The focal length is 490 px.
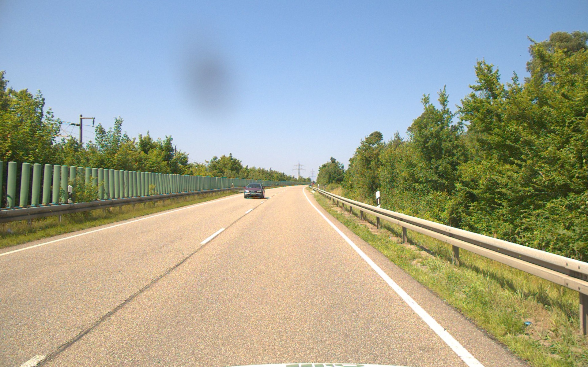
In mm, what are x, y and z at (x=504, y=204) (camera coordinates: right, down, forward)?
(6094, 663, 14628)

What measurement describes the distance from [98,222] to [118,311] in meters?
11.9

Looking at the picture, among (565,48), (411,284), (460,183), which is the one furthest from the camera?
(460,183)

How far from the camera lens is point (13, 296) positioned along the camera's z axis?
6.51 m

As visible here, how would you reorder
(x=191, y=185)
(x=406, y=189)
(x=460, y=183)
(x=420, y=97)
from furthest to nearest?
(x=191, y=185)
(x=406, y=189)
(x=420, y=97)
(x=460, y=183)

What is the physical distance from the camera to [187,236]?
13781 mm

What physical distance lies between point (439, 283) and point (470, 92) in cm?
1100

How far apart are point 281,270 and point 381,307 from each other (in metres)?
2.80

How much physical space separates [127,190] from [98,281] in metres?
16.7

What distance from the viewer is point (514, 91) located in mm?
13385

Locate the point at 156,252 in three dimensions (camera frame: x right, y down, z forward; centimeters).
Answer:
(-306, 148, 1062)

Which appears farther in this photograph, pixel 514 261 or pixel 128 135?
pixel 128 135

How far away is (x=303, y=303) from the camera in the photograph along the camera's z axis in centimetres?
633

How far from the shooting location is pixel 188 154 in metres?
61.3

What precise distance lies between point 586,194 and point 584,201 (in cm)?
22

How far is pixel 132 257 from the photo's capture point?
9.89 metres

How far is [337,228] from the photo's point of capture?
16504 mm

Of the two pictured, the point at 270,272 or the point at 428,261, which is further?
the point at 428,261

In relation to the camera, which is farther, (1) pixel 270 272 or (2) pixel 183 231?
(2) pixel 183 231

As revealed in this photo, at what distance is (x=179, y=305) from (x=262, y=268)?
287 cm

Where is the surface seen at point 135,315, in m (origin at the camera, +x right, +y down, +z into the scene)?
(-1.85, 1.46, 5.60)

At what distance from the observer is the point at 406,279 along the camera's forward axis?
7.87 meters

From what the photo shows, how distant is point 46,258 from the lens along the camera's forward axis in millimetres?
9725
